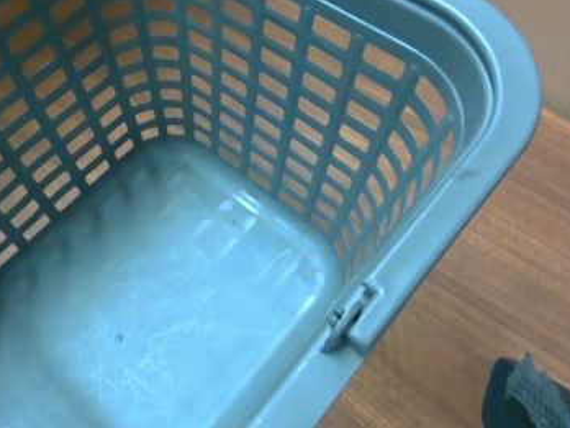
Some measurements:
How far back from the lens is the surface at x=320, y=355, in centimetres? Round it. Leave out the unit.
18
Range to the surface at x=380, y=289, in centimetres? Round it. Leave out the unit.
19
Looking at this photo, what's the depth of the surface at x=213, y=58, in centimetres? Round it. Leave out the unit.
40
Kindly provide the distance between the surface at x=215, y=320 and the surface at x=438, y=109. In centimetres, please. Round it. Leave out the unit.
25
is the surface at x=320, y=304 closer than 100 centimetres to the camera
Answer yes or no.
Yes
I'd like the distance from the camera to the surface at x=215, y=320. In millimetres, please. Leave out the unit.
443
